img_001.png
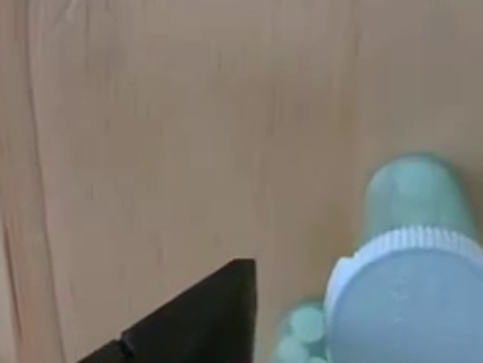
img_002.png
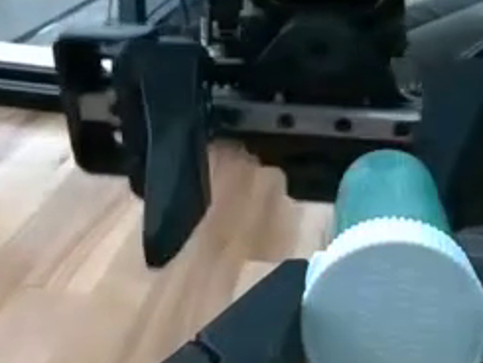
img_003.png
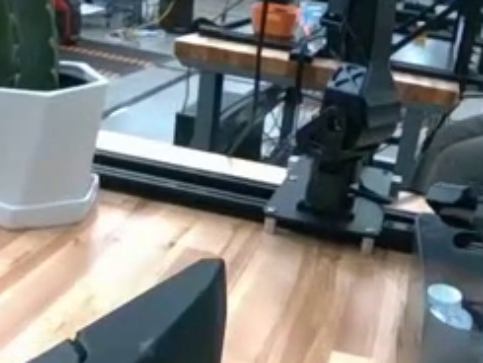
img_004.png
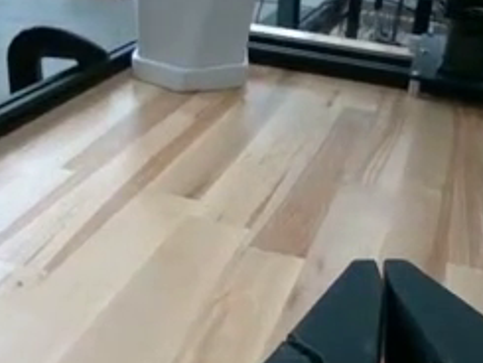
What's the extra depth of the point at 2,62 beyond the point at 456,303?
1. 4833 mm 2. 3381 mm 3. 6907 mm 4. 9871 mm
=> 2. 3381 mm
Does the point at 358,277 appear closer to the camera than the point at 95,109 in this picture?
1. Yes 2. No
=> 1. Yes
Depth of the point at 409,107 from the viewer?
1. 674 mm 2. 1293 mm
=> 1. 674 mm
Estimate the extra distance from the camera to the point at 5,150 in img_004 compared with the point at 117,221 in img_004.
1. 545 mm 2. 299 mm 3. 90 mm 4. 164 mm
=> 3. 90 mm
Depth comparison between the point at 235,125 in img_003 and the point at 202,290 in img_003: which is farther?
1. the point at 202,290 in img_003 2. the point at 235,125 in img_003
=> 2. the point at 235,125 in img_003
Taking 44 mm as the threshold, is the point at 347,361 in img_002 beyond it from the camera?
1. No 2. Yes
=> 2. Yes
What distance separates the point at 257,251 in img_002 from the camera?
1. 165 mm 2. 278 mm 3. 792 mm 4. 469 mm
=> 4. 469 mm
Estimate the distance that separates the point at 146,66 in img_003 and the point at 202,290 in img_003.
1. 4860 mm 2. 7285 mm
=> 1. 4860 mm
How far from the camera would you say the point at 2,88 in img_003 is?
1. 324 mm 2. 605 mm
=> 2. 605 mm
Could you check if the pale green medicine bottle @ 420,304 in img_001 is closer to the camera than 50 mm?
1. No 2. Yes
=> 1. No
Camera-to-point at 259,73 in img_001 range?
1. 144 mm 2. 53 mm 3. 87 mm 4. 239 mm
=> 1. 144 mm
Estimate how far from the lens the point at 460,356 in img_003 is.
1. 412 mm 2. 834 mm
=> 1. 412 mm
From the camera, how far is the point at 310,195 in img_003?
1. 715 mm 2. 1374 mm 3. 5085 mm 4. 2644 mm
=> 1. 715 mm
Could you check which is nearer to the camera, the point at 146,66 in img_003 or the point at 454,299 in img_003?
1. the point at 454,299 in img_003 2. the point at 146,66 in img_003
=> 1. the point at 454,299 in img_003
